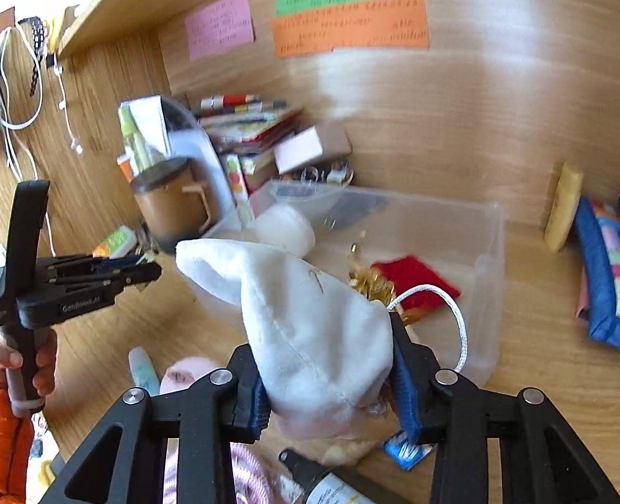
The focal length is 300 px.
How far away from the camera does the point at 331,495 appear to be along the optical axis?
0.116 meters

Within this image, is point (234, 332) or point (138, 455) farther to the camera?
point (234, 332)

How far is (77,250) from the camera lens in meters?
0.390

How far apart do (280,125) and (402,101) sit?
156 mm

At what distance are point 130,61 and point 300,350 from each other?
565 millimetres

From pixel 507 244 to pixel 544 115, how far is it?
15.8cm

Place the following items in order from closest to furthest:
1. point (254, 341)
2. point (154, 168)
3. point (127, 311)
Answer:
point (254, 341)
point (127, 311)
point (154, 168)

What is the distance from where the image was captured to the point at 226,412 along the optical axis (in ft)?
0.225

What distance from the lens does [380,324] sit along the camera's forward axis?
9.8cm

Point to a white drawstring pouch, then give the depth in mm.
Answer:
(311, 313), 92 mm

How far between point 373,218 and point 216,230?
158 millimetres

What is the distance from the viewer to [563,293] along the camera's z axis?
0.218 meters

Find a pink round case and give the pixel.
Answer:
(188, 373)

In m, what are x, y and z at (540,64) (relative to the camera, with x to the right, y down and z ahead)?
(0.235, -0.195, 0.191)

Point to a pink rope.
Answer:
(239,477)

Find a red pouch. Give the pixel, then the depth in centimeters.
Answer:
(415, 277), 26.8 centimeters

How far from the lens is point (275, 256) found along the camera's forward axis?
10.1 cm

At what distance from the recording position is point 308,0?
270 mm

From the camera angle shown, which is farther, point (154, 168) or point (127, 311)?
point (154, 168)

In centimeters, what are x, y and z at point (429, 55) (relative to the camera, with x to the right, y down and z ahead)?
(12.8, -21.6, 25.6)

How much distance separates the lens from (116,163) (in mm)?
421

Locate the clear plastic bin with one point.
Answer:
(490, 265)
